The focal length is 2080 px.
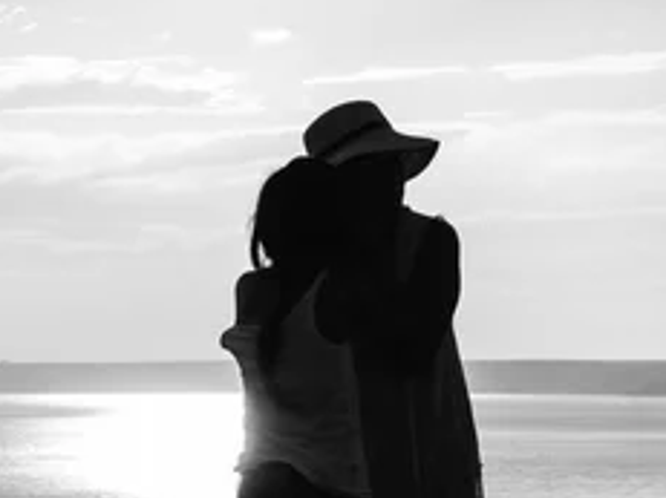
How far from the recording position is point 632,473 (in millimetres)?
49222

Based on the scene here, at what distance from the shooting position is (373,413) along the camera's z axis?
5218mm

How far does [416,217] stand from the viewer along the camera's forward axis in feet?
17.2

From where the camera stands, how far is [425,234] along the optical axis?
5.22 metres

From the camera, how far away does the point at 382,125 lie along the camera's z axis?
207 inches

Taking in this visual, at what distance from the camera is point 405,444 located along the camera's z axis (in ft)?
17.0

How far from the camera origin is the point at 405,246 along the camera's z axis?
5193 mm

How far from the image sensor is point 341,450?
5.13 metres
